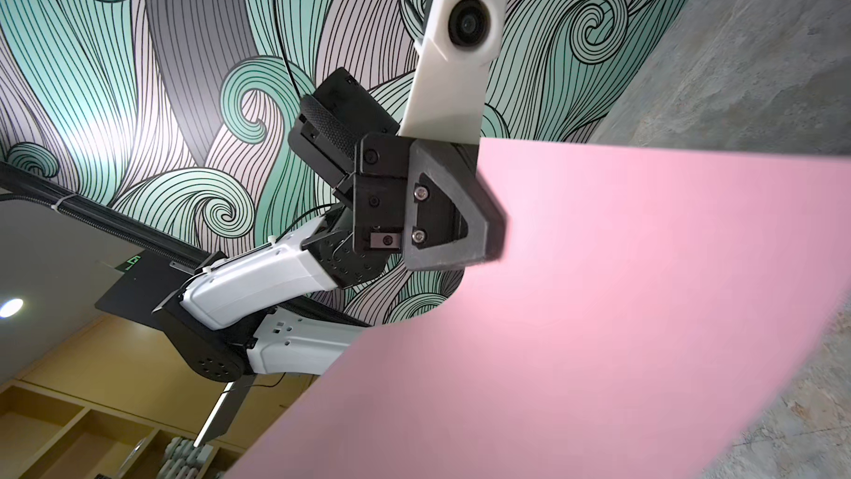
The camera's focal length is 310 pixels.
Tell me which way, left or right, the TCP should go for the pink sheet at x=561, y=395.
right

